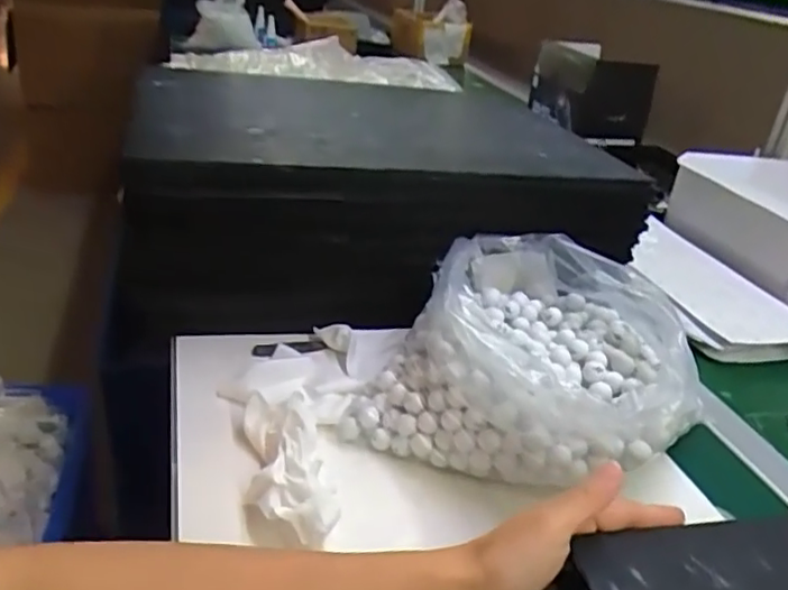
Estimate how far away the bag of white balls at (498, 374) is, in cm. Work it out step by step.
Edges: (340, 423), (697, 420)
Actual size ≈ 28.4 cm
Size in pixels = √((697 - 340)² + (423 - 420)²) = 357 px
Focal length ≈ 690 px
Depth = focal length × actual size / size in pixels = 690 × 28.4 / 357 = 54.9 cm
